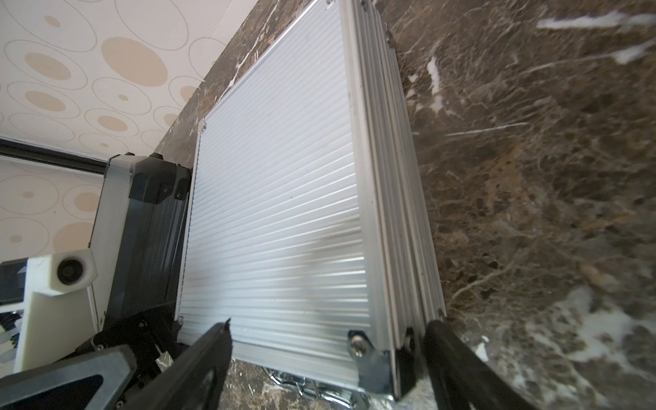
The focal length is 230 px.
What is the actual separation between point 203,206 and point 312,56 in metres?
0.16

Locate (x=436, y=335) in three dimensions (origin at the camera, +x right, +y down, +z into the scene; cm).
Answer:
(4.0, 4.5, 8.4)

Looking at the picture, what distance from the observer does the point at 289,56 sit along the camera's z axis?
0.17 m

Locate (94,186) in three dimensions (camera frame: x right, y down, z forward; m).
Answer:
(-0.727, -0.051, 0.719)

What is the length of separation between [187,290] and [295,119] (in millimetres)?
177

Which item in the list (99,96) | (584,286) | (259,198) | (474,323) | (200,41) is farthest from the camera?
(99,96)

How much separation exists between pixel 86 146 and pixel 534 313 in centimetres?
98.3

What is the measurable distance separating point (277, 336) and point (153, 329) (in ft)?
0.62

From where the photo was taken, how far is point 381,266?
3.62 inches

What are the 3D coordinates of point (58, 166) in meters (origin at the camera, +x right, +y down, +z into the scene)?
(-0.773, -0.101, 0.661)

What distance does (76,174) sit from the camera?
2.281ft

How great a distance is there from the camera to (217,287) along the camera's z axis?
0.17 meters

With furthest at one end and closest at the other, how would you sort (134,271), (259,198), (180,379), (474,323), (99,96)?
(99,96)
(134,271)
(259,198)
(474,323)
(180,379)

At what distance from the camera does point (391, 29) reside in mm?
187

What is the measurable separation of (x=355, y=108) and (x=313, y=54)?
2.47 inches

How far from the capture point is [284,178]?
14.7cm

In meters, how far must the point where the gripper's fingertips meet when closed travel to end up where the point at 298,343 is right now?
0.03

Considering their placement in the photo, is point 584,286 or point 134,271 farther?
point 134,271

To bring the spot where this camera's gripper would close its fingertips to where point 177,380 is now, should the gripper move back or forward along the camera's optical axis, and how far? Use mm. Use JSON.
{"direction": "back", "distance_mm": 31}

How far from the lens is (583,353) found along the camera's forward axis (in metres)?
0.10

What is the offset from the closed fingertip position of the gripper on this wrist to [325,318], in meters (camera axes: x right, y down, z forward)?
(-0.001, -0.001, 0.013)

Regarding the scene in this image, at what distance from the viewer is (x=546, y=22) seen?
122 millimetres

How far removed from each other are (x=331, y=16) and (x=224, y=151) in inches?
5.29

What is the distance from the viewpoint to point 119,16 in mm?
395

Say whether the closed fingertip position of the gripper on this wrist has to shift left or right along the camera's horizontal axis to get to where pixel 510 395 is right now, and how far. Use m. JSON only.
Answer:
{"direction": "right", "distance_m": 0.046}

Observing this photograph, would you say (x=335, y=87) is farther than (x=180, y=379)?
Yes

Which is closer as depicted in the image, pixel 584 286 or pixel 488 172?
pixel 584 286
